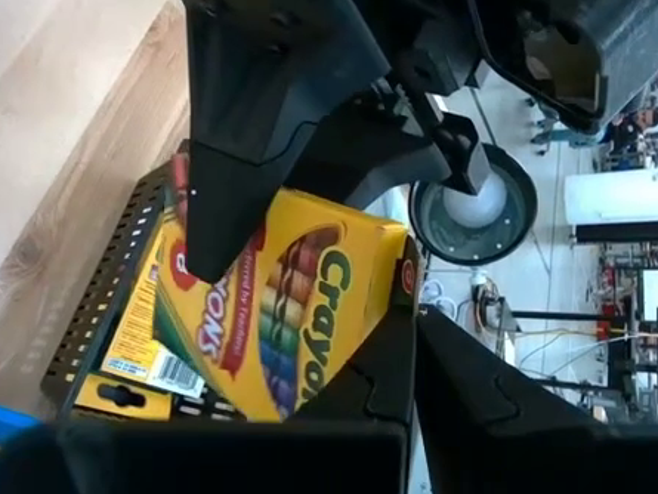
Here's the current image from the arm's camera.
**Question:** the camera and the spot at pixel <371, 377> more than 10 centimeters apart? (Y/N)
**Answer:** N

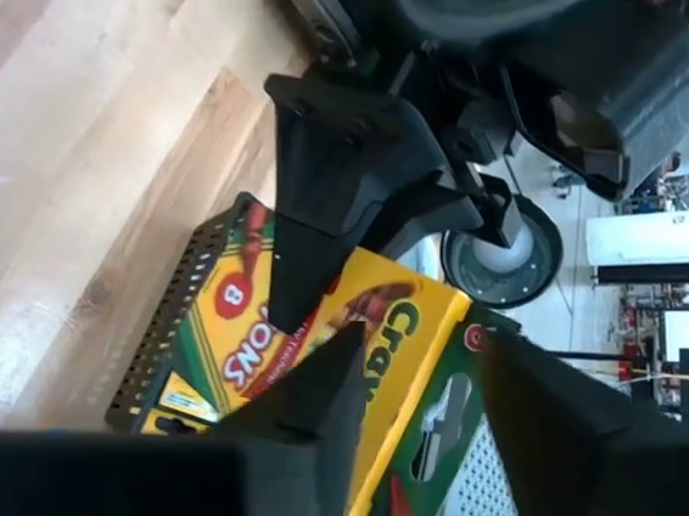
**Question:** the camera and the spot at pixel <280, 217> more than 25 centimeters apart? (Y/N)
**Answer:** N

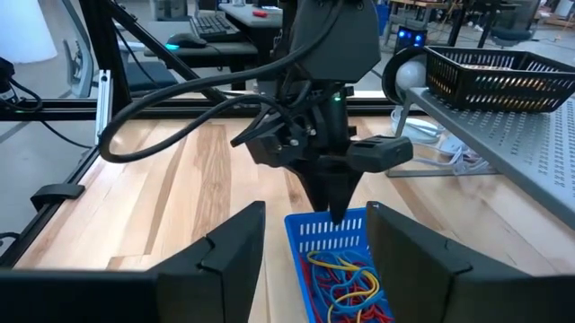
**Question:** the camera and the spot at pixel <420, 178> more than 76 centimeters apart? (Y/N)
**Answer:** N

